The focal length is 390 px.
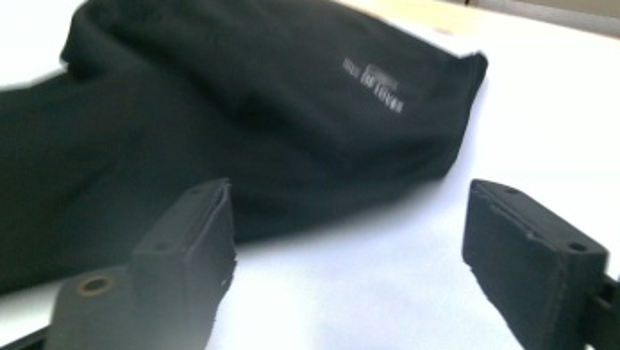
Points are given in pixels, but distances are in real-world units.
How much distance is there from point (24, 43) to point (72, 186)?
202 millimetres

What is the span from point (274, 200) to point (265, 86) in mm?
61

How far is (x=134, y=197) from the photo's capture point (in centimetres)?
18.4

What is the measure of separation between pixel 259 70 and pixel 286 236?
0.09 metres

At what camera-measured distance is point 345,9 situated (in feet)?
0.99

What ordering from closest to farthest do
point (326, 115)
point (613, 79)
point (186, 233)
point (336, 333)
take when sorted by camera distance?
1. point (186, 233)
2. point (336, 333)
3. point (326, 115)
4. point (613, 79)

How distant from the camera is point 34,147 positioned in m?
0.19

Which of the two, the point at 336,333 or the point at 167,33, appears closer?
the point at 336,333

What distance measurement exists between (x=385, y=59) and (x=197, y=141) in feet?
0.43

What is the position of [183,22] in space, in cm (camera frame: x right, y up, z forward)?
(-8.1, 9.8, 24.9)

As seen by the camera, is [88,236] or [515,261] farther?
[88,236]

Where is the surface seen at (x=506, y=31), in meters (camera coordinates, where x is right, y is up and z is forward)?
(0.178, 0.130, 0.349)

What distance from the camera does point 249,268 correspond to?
17.7 centimetres

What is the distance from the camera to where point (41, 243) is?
174 millimetres

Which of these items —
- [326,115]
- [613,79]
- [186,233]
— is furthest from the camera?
[613,79]

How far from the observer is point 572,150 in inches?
8.68

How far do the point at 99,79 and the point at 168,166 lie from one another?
0.250 ft

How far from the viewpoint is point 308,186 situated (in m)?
0.20

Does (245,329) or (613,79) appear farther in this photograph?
(613,79)

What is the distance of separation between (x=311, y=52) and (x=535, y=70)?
0.16 meters

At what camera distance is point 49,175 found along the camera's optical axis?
0.18 m

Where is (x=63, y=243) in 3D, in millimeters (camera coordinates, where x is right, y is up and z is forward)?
(-111, -31, 174)

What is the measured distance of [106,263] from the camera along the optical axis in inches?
6.79
